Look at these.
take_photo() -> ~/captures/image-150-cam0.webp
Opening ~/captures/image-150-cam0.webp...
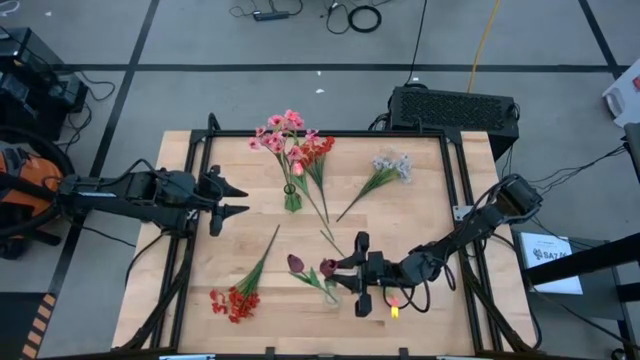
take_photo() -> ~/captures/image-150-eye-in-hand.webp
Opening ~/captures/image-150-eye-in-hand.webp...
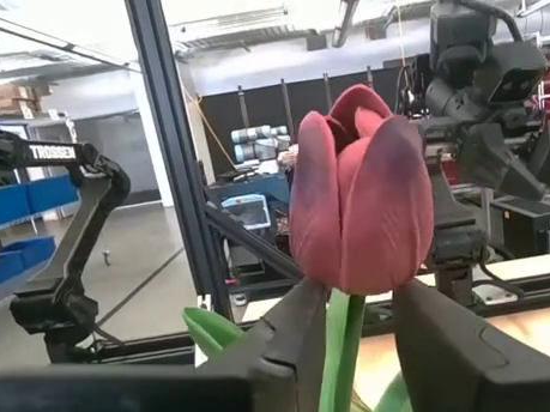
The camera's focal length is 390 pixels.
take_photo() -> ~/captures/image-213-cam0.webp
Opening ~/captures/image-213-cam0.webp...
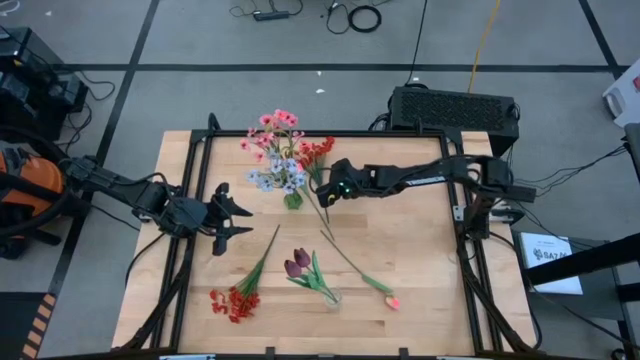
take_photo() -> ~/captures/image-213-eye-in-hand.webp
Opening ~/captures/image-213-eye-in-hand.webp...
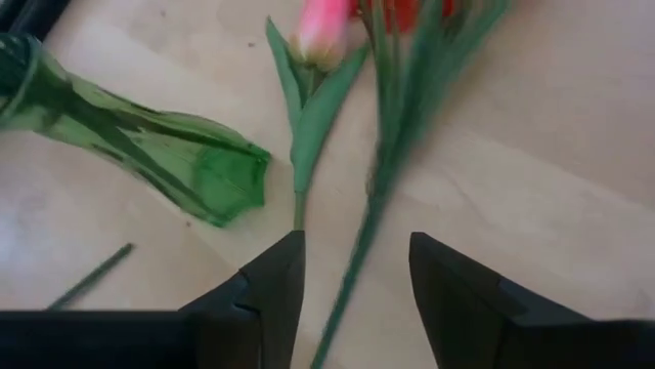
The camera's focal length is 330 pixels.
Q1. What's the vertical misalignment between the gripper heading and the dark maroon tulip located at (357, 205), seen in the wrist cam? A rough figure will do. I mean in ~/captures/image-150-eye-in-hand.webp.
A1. It's 3 cm up.

